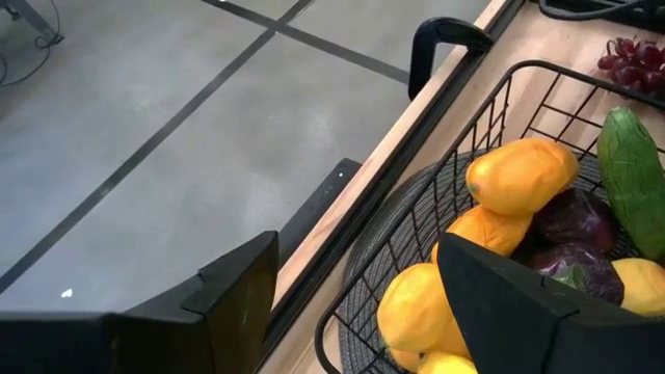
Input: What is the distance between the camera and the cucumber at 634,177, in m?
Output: 0.243
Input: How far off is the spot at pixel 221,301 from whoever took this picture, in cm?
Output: 6.3
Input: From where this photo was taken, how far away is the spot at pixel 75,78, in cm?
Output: 193.8
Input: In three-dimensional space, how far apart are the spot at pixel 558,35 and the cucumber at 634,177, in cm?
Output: 29.5
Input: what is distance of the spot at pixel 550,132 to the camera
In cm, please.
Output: 37.9
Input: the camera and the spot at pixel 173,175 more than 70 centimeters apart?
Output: yep
